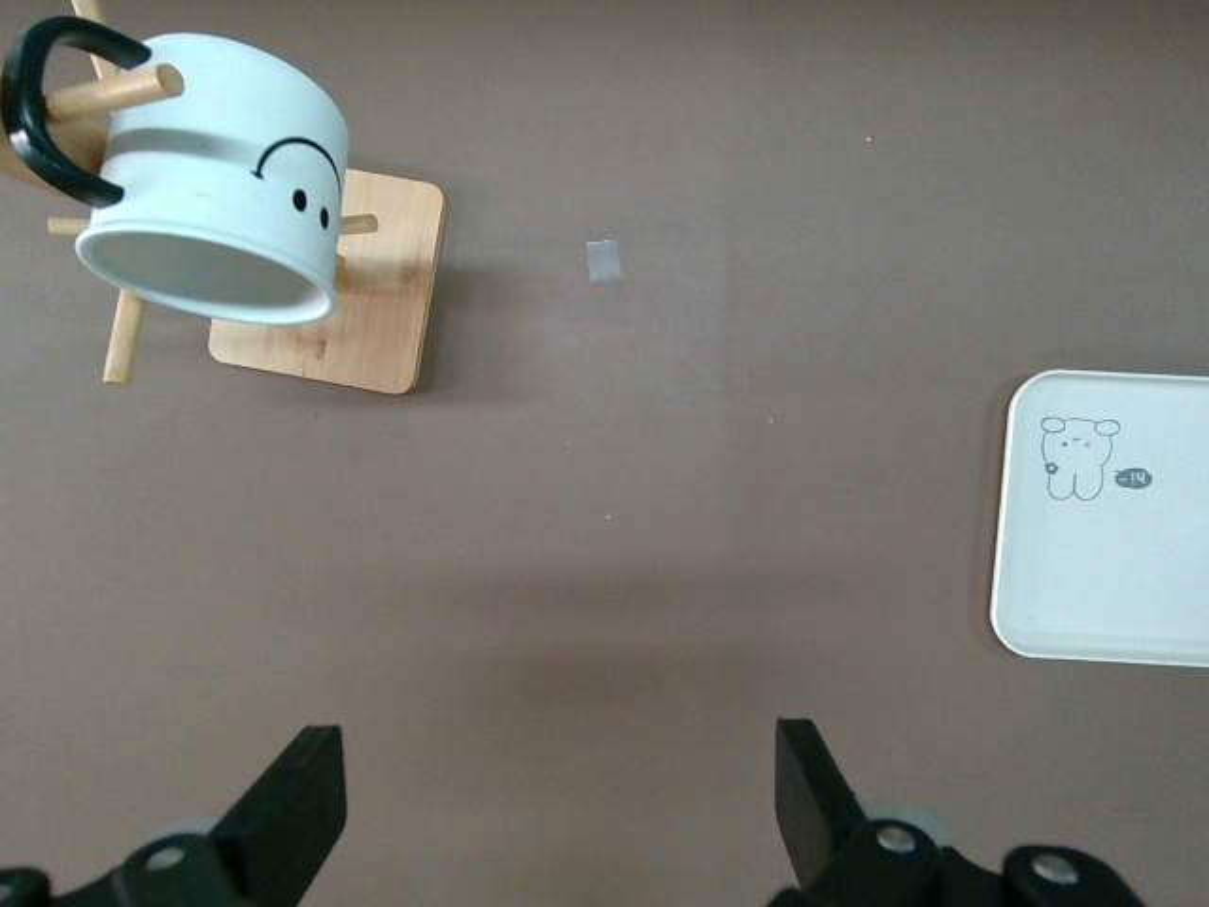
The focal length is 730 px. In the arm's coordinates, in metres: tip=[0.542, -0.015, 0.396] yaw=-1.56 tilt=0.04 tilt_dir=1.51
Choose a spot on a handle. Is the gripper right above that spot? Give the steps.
Handle: at (102, 36)
Going straight down, the gripper lands at: (618, 498)
Error right in the image ≈ -0.175 m
Error up in the image ≈ 0.210 m
Image right, in the arm's axes = (cos(yaw), sin(yaw)) = (cos(-1.56), sin(-1.56)) = (0.011, -1.000)
Image up, in the arm's axes = (-sin(yaw), cos(yaw)) = (1.000, 0.011)
Move = error right × image right + error up × image up = -0.175 × (0.011, -1.000) + 0.210 × (1.000, 0.011) = (0.208, 0.177) m
Goal = tip + move = (0.542, -0.015) + (0.208, 0.177) = (0.750, 0.162) m
Length of the move = √(0.208² + 0.177²) = 0.273 m
Lined up (within 0.02 m)? 0.273 ≥ 0.02, so no
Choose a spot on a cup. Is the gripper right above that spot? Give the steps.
Cup: at (216, 189)
Going straight down, the gripper lands at: (618, 498)
Error right in the image ≈ -0.139 m
Error up in the image ≈ 0.157 m
Image right, in the arm's axes = (cos(yaw), sin(yaw)) = (cos(-1.56), sin(-1.56)) = (0.011, -1.000)
Image up, in the arm's axes = (-sin(yaw), cos(yaw)) = (1.000, 0.011)
Move = error right × image right + error up × image up = -0.139 × (0.011, -1.000) + 0.157 × (1.000, 0.011) = (0.155, 0.141) m
Goal = tip + move = (0.542, -0.015) + (0.155, 0.141) = (0.697, 0.126) m
Length of the move = √(0.155² + 0.141²) = 0.210 m
Lined up (within 0.02 m)? 0.210 ≥ 0.02, so no
